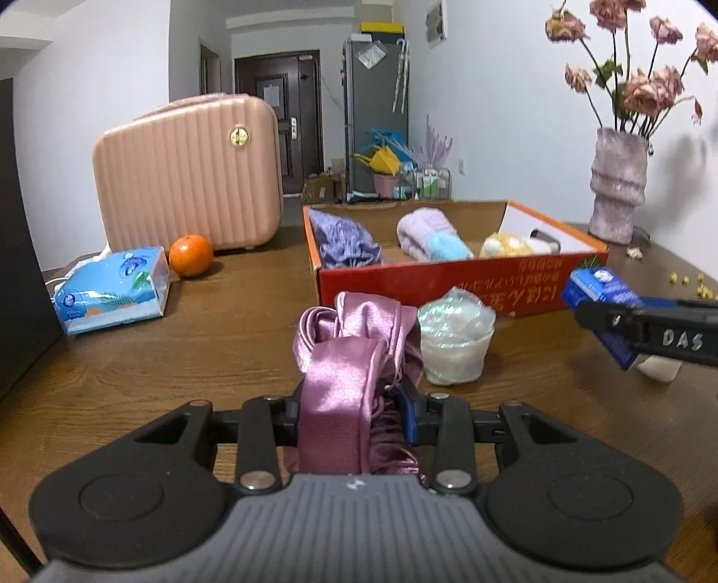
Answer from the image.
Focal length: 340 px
How far is the surface at (211, 175) from where the picture was taken (inches)?
16.6
How far is the surface at (367, 182) from where the picture was taken (inches)?
114.6
How far is the surface at (365, 111) from where the picture was taken (inches)?
103.5
How far is the surface at (408, 73) from where the picture was taken (inches)?
96.7
How far is the surface at (238, 255) from where the picture was taken (inches)?
19.1
How far is the surface at (442, 203) from where the picture was taken (inches)?
18.6
Give the depth of the surface at (329, 375) relative to the camera. [inches]
4.4
